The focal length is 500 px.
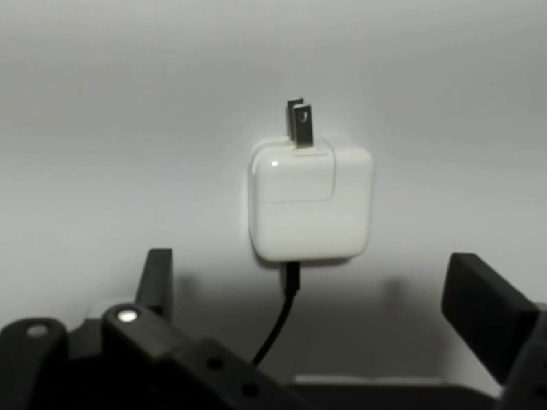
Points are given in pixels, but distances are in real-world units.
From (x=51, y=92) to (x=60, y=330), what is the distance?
0.12 meters

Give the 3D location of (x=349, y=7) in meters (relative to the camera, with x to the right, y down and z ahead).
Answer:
(0.029, -0.076, 0.199)

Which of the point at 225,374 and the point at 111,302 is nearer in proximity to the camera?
the point at 225,374

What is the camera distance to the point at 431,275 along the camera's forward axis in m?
0.25

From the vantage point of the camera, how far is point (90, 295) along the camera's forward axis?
224 millimetres

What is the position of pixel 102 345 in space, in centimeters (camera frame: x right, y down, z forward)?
(-3.8, 3.1, 10.7)

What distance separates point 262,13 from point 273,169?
0.06 meters

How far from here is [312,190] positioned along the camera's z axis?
0.671 feet

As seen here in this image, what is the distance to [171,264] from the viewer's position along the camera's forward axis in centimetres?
14.1

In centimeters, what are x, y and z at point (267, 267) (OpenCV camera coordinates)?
(-0.3, 2.9, 23.3)

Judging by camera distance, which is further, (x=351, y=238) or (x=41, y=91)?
(x=351, y=238)

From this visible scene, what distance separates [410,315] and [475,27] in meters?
0.13

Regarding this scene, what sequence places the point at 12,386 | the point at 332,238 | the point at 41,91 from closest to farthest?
the point at 12,386, the point at 41,91, the point at 332,238

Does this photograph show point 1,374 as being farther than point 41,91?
No

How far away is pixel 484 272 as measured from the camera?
148 millimetres

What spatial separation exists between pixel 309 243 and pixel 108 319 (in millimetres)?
114

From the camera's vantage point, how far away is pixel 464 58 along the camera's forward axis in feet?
0.70

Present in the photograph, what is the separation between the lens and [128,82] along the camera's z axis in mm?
194

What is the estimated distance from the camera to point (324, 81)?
0.680 ft

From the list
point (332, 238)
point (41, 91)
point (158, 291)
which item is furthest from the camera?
point (332, 238)

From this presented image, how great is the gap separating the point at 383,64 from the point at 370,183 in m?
0.05

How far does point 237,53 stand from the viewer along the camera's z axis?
0.648 ft
